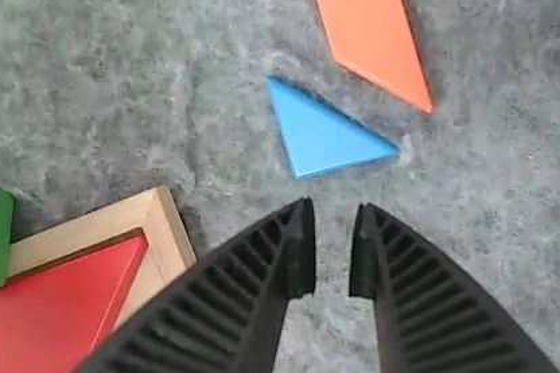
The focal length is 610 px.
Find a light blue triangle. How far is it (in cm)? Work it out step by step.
Location: (321, 131)
Endpoints: (297, 177), (335, 110)
Apparent size = sqrt((335 - 297)**2 + (177 - 110)**2) = 77 px
Actual size ~ 2.4 cm
Depth = focal length * actual size / apparent size = 610 * 2.4 / 77 = 19.0 cm
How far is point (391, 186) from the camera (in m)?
0.20
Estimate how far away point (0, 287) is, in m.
0.21
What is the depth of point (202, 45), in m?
0.20
